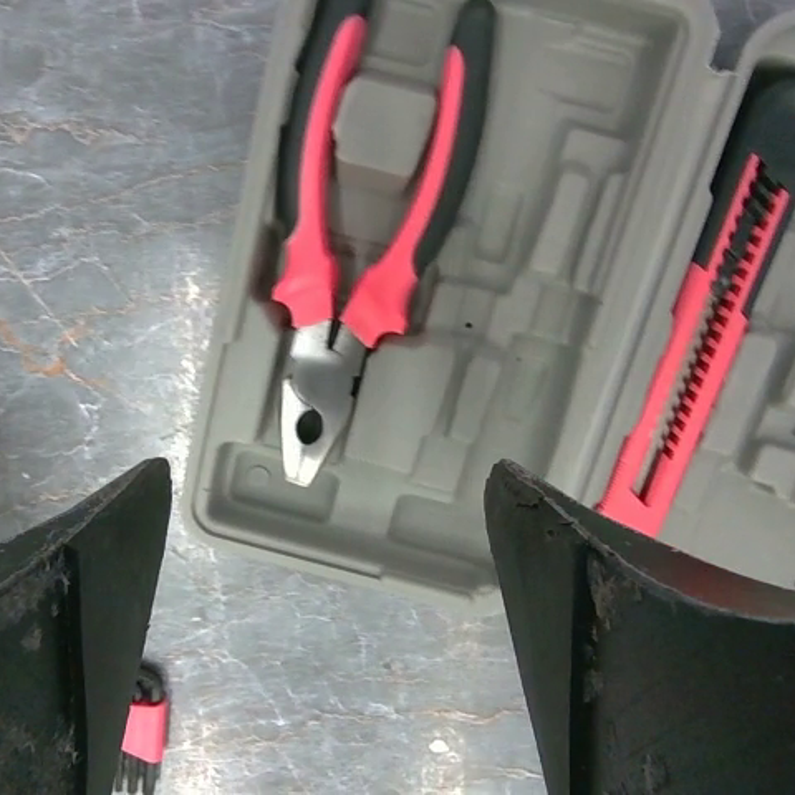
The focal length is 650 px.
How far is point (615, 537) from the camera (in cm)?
9.8
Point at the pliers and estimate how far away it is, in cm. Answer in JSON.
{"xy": [328, 351], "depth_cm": 21.0}
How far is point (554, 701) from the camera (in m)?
0.11
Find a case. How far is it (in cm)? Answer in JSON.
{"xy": [527, 356], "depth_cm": 21.5}
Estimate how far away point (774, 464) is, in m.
0.21
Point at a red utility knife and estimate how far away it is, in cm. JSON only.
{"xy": [785, 115], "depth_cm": 18.5}
